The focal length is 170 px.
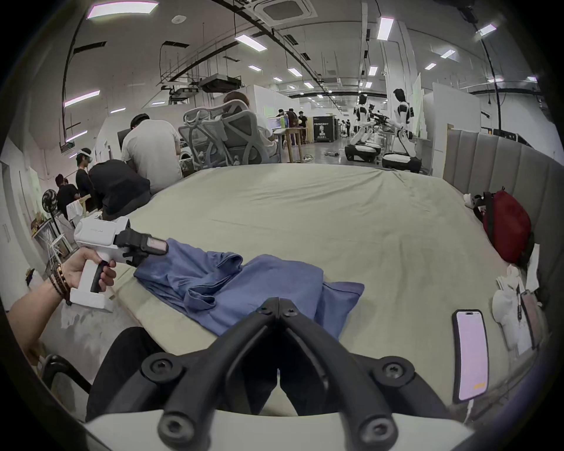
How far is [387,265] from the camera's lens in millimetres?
274

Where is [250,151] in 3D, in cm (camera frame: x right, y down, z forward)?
(-24.4, -57.9, 121.3)

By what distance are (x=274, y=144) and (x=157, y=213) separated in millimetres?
1053

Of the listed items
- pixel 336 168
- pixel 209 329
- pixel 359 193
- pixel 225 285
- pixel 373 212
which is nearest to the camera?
pixel 209 329

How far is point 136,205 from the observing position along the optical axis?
0.748m

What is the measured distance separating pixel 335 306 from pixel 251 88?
575.2 cm

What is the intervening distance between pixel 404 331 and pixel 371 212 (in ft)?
1.151

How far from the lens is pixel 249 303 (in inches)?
7.89

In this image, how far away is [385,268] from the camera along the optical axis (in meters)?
0.269

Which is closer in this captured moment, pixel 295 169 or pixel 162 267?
pixel 162 267

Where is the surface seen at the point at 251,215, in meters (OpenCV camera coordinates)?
(-0.090, -0.031, 0.495)

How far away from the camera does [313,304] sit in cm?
18.4

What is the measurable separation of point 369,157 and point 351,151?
34.0 cm

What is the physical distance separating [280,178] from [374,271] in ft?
2.107

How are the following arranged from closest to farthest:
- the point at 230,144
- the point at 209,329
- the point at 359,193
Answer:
the point at 209,329, the point at 359,193, the point at 230,144

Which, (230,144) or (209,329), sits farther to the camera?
(230,144)

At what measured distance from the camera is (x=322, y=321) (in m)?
0.176

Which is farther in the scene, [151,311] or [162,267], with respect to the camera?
[162,267]

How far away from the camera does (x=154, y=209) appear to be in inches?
27.18

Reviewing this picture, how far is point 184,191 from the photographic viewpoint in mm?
837

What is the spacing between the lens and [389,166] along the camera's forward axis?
1.966 m

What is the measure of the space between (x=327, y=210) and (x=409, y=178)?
59.2cm

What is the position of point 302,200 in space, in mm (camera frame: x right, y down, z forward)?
(68, -85, 551)
